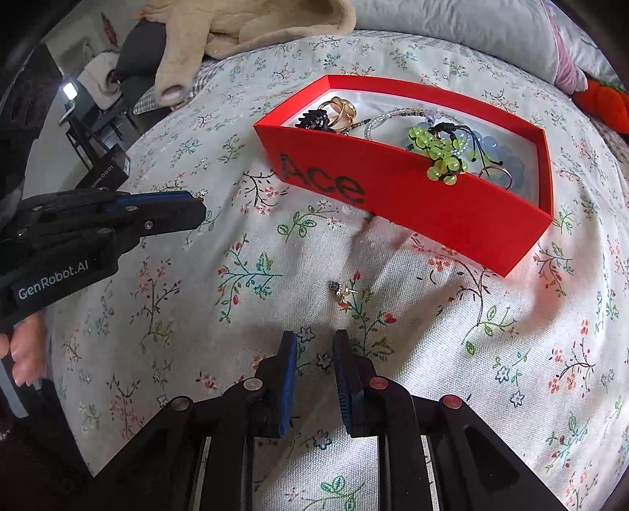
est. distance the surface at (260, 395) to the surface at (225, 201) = 6.2 inches
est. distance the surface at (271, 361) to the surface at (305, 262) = 2.7 inches
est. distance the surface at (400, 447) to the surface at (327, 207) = 5.7 inches
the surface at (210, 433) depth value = 2.4 inches
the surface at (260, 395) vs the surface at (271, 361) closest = The surface at (260, 395)
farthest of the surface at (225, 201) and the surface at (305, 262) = The surface at (225, 201)
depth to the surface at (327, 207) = 6.3 inches
